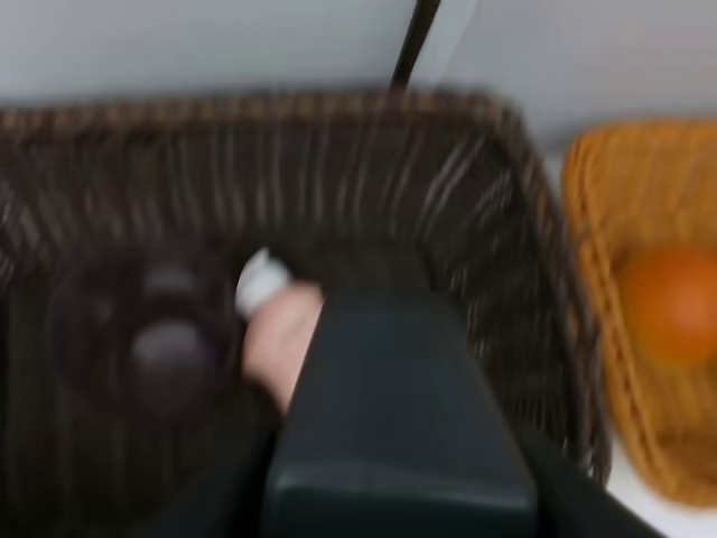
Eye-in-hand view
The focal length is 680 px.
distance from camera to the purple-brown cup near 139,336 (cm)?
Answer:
34.6 cm
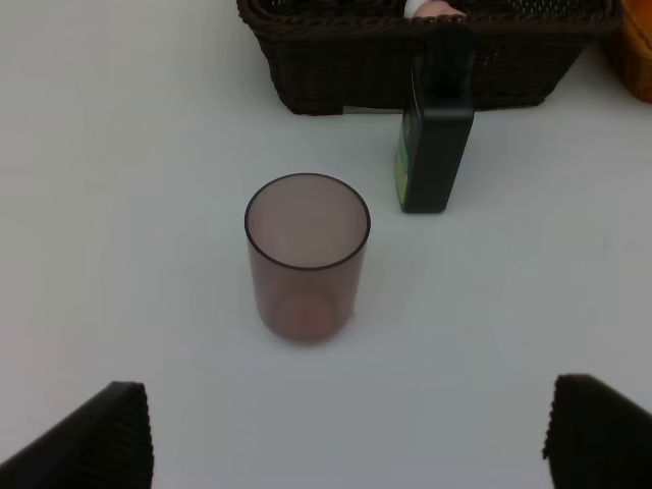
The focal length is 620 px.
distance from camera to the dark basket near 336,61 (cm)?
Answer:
48.1 cm
